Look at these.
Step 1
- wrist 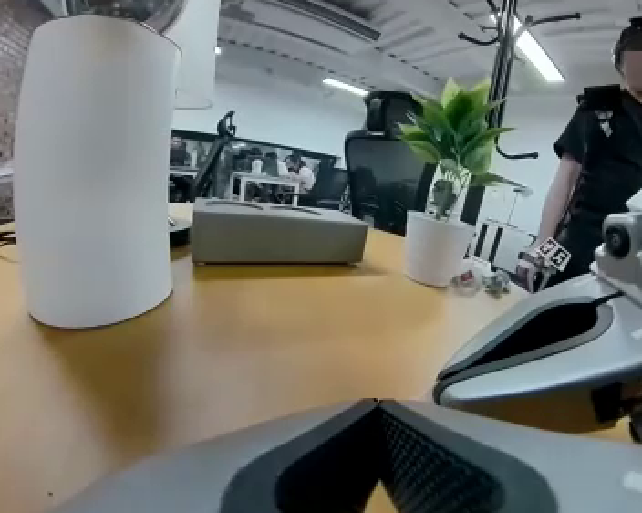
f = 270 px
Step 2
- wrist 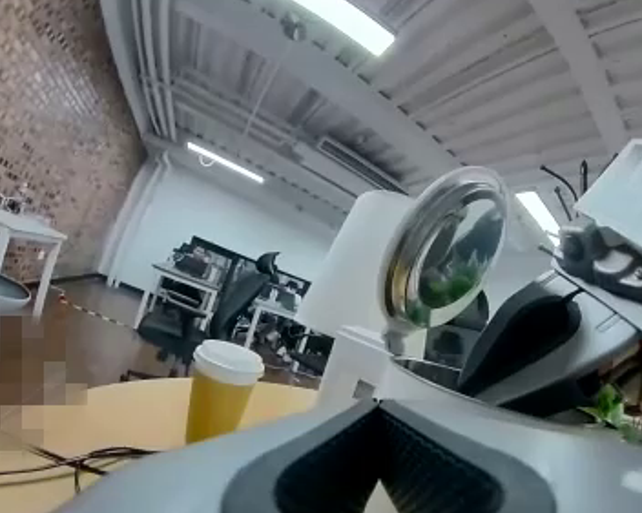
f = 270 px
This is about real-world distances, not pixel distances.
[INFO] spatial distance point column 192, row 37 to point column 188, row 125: 209.8 centimeters.
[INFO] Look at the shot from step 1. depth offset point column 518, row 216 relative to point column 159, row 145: 290.0 centimeters.
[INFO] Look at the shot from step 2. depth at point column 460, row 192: 15.1 centimeters.
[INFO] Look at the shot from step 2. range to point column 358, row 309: 26.5 centimeters.
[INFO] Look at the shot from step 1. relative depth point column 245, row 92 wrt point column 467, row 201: 373.4 centimeters.
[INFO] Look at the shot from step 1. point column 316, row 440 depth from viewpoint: 7.7 centimeters.
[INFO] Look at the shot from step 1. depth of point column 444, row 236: 35.7 centimeters.
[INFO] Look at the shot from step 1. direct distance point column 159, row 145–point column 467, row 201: 77.4 centimeters.
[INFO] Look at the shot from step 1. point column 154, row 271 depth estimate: 22.2 centimeters.
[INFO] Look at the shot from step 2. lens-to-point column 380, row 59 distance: 204.6 centimeters.
